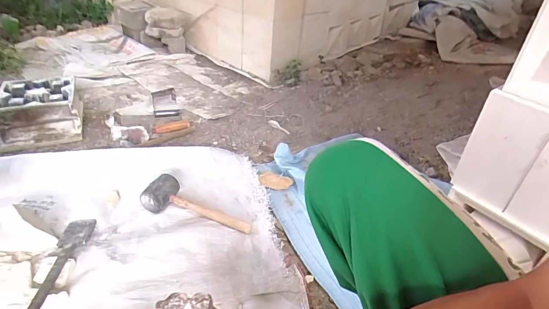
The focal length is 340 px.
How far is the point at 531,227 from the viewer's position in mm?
591

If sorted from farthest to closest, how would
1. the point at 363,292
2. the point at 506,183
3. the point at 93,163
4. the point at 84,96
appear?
the point at 84,96
the point at 93,163
the point at 506,183
the point at 363,292

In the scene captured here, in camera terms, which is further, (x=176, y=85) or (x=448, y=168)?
(x=176, y=85)

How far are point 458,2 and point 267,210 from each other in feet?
7.434

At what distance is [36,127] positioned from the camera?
991 mm

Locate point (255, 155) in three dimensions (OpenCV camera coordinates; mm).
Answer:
(-62, 2, 1089)

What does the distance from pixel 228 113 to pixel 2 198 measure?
740mm

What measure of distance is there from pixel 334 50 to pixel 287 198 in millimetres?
1286

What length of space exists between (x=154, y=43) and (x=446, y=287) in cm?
161.2

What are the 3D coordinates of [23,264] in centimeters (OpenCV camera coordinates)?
(-51.9, 22.7, 67.6)

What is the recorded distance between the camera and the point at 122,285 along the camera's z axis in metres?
0.668

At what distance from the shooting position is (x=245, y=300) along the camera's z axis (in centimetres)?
68.5

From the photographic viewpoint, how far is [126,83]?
4.530 ft

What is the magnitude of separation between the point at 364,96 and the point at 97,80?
1.140 meters

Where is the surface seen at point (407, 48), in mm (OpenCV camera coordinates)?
(802, -635, 2078)

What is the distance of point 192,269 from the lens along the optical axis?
0.728 metres

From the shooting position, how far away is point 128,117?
115.7 centimetres

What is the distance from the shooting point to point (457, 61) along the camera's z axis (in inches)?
77.66

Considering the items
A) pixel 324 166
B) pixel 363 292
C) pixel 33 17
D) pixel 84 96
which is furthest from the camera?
pixel 33 17

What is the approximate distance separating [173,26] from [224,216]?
3.617 ft

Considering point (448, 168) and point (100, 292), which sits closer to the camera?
point (100, 292)

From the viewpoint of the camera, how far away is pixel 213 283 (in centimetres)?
70.0

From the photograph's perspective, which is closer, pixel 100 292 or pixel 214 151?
pixel 100 292
